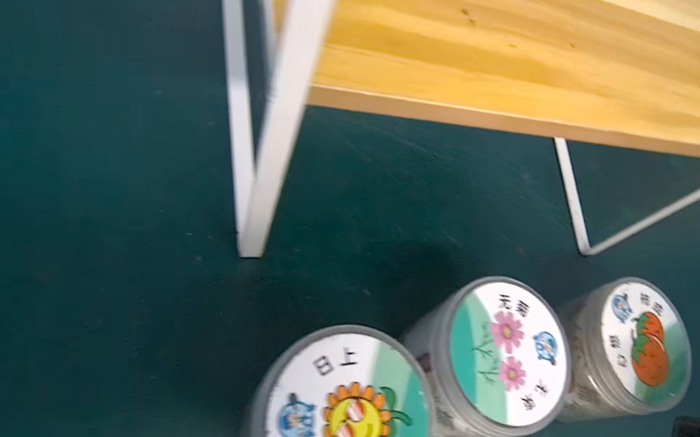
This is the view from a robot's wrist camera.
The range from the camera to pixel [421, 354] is 252 millimetres.
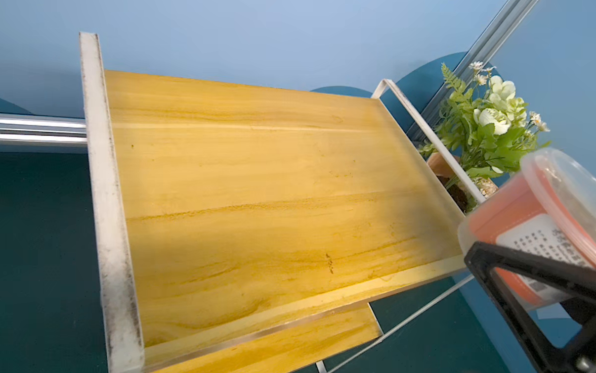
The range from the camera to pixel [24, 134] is 452 millimetres.
